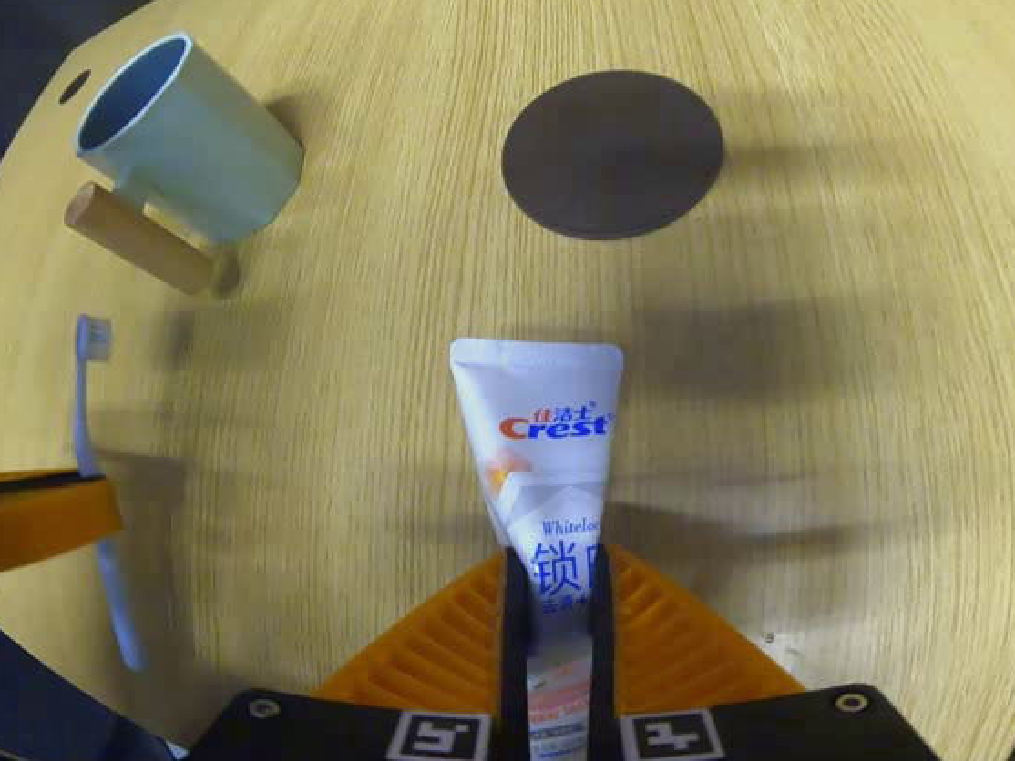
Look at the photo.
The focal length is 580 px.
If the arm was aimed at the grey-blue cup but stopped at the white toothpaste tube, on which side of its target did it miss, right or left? right
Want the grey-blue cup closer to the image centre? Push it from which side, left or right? left
